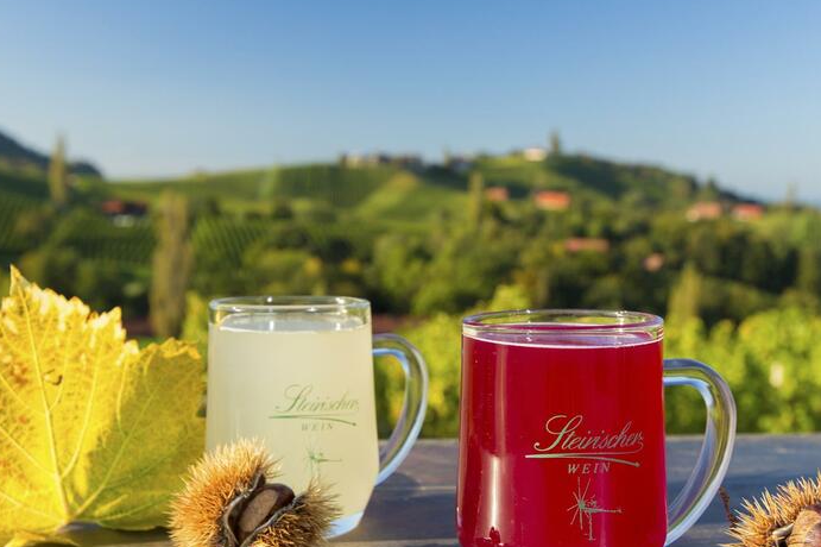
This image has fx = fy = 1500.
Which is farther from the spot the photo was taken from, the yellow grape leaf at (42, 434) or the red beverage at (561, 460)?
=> The yellow grape leaf
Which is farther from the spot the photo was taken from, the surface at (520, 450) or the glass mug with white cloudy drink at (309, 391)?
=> The glass mug with white cloudy drink at (309, 391)
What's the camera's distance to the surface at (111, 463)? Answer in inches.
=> 24.8 in
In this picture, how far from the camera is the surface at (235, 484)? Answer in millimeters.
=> 568 mm
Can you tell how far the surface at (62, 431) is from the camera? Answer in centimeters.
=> 62.2 cm
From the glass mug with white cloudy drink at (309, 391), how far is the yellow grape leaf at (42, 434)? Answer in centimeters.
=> 11.4 cm
